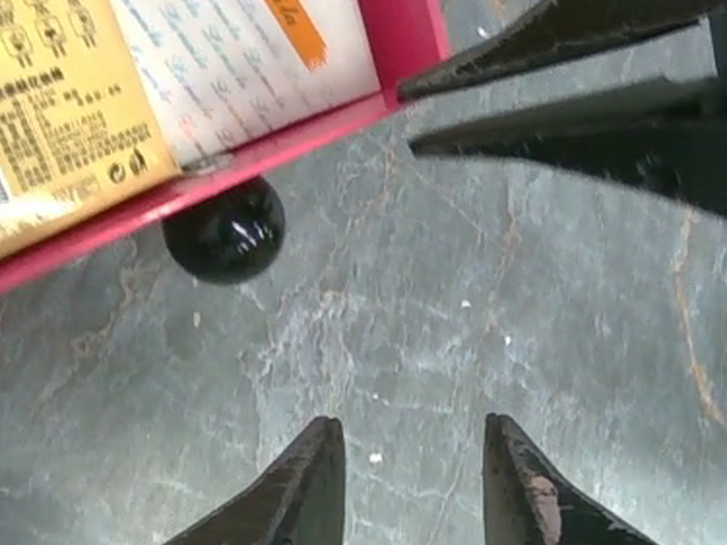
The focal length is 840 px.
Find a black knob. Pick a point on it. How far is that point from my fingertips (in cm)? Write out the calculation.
Where the fingertips would meet: at (411, 433), depth ≈ 14.9 cm
Black knob: at (223, 233), depth ≈ 20.4 cm
Forward = object depth − fingertip depth = 20.4 − 14.9 = 5.5 cm
Right of the fingertips ≈ -4.6 cm
Down from the fingertips ≈ -4.2 cm
Total distance = √(forward² + right² + down²) = √(5.5² + (-4.6)² + (-4.2)²) = 8.3 cm
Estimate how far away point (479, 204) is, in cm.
33.5
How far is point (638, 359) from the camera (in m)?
0.379
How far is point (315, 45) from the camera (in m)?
0.230
